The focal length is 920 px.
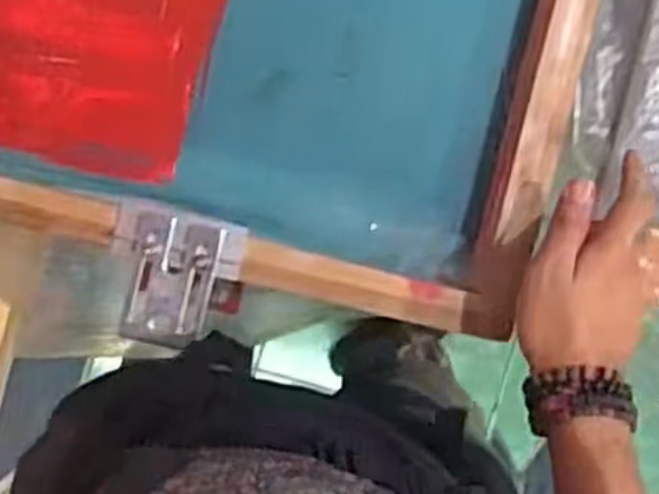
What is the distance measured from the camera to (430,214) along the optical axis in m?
0.645

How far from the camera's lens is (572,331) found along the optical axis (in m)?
0.539

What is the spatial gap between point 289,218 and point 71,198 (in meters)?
0.150

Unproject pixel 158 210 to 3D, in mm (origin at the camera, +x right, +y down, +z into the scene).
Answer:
(-110, -23, 585)

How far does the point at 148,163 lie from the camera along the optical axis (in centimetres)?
62.0

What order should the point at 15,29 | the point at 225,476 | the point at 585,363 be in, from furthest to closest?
1. the point at 15,29
2. the point at 585,363
3. the point at 225,476

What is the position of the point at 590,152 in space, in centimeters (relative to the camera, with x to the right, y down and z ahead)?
(18.6, -6.7, 65.6)

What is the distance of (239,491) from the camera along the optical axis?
0.372 meters

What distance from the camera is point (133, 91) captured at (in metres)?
0.617

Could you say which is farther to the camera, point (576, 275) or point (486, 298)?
point (486, 298)

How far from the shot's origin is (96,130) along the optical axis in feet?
2.017

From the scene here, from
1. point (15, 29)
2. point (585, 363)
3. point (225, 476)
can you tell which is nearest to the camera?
point (225, 476)

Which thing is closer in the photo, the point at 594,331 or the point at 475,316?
the point at 594,331

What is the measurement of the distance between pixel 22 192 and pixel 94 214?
0.046m

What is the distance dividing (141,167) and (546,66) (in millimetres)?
278

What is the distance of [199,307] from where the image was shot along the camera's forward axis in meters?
0.581

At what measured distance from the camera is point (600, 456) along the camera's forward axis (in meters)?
0.504

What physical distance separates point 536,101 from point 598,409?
8.17 inches

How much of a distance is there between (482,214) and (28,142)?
0.314 meters

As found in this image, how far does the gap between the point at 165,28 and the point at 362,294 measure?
0.223m

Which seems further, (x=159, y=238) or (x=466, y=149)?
(x=466, y=149)

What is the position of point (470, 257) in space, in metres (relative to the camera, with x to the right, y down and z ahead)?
(0.099, 0.007, 0.644)

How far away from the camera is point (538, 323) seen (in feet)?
1.812
